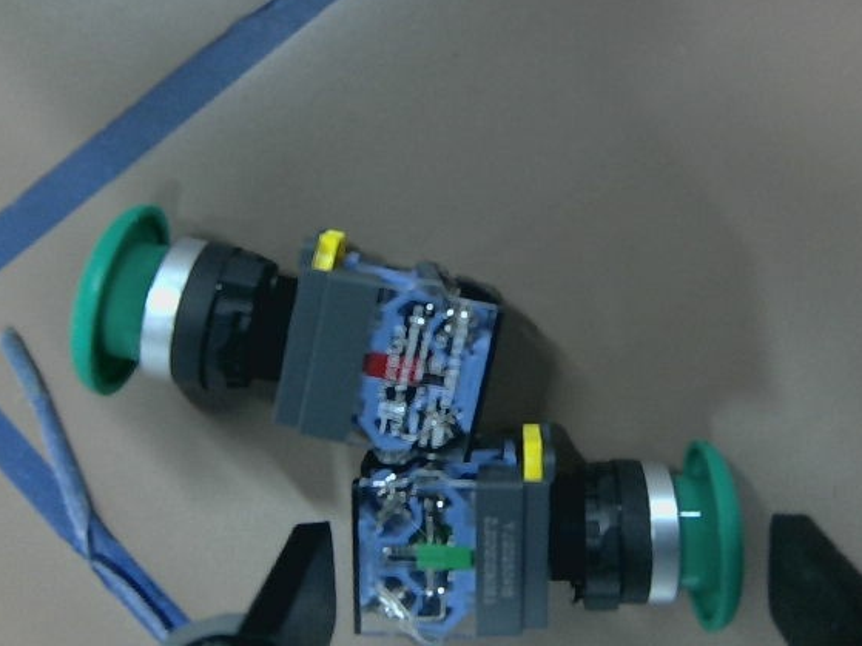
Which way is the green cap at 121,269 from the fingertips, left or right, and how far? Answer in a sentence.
In the left-right direction, the green cap at 121,269 is displaced from the claw by 8.1 cm left.
